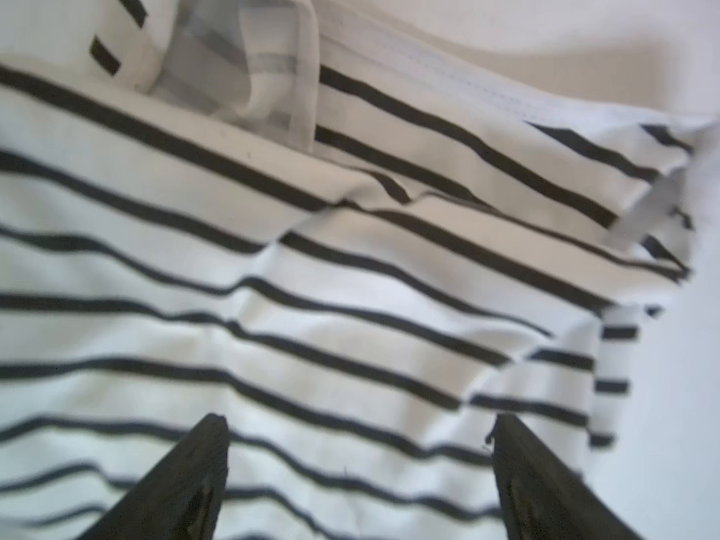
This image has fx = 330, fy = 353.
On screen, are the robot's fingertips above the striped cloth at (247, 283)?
No.

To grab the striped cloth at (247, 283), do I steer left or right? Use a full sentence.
Compared with the jaws, the striped cloth at (247, 283) is off to the left.

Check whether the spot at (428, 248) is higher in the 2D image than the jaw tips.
Yes.

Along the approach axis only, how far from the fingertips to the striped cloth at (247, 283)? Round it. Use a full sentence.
The approach depth from the fingertips to the striped cloth at (247, 283) is about 1 in.

